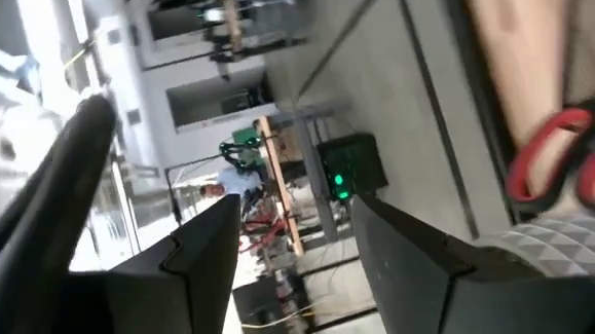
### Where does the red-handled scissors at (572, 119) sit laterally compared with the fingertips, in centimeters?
Right by 17.1 centimeters

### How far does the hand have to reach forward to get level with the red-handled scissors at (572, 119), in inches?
3.7 inches

